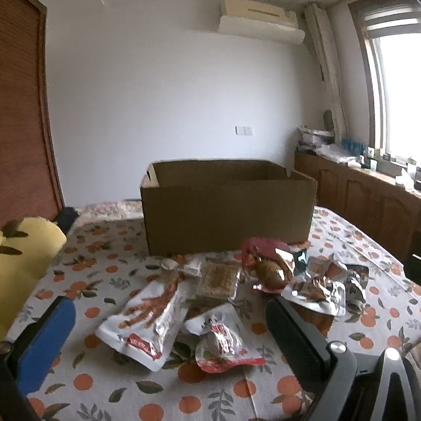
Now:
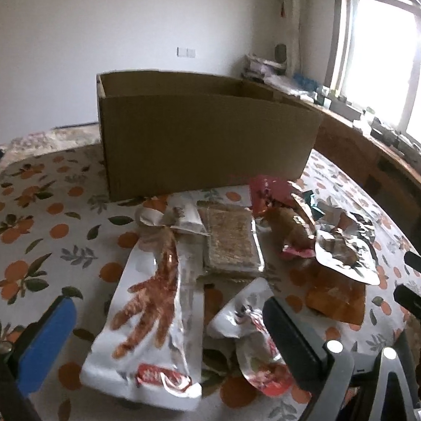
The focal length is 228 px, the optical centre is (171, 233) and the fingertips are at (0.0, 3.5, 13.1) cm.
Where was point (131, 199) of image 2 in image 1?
[163, 255]
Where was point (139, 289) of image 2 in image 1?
[147, 299]
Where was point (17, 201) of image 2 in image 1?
[87, 248]
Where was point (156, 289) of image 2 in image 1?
[157, 300]
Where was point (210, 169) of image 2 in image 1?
[220, 236]
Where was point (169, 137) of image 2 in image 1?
[186, 214]
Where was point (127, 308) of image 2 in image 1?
[136, 306]
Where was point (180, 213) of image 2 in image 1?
[187, 262]
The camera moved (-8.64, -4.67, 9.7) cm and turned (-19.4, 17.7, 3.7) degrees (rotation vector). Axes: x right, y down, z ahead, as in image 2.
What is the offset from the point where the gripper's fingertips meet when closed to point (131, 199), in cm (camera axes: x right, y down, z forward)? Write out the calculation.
In image 1: (163, 255)
Lens distortion: small
Without the rotation = (163, 255) rotated by (19.4, -17.7, -3.7) degrees = (86, 178)
Shift in x = 86 - 131 = -45 px
Pixels from centre = 86 - 171 = -85 px
Depth = (focal length * move right - pixels from centre * move ahead) / shift = (228 * (-8.64) - (-85) * 9.7) / (-45) = (-1969.92 - (-824.5)) / (-45) = -1145.42 / (-45) = 25.5 cm
Right of the camera = (x - centre x) * depth / focal length = (131 - 171) * 25.5 / 228 = -4.5 cm
Down from the camera = (y - centre y) * depth / focal length = (199 - 233) * 25.5 / 228 = -3.8 cm
Offset = (right, down, depth) - fingertips = (-4.5, -3.8, 25.5) - (0.0, 3.5, 13.1) = (-4.5, -7.3, 12.4) cm
Would closing now pinch that exact spot? no
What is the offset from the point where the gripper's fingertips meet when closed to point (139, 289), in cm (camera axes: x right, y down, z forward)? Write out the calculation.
In image 1: (147, 299)
Lens distortion: small
Without the rotation = (147, 299) rotated by (19.4, -17.7, -3.7) degrees = (75, 225)
Shift in x = 75 - 139 = -64 px
Pixels from centre = 75 - 171 = -96 px
Depth = (focal length * move right - pixels from centre * move ahead) / shift = (228 * (-8.64) - (-96) * 9.7) / (-64) = (-1969.92 - (-931.2)) / (-64) = -1038.72 / (-64) = 16.2 cm
Right of the camera = (x - centre x) * depth / focal length = (139 - 171) * 16.2 / 228 = -2.3 cm
Down from the camera = (y - centre y) * depth / focal length = (289 - 233) * 16.2 / 228 = 4.0 cm
Offset = (right, down, depth) - fingertips = (-2.3, 4.0, 16.2) - (0.0, 3.5, 13.1) = (-2.3, 0.5, 3.1) cm
Would closing now pinch that exact spot? no
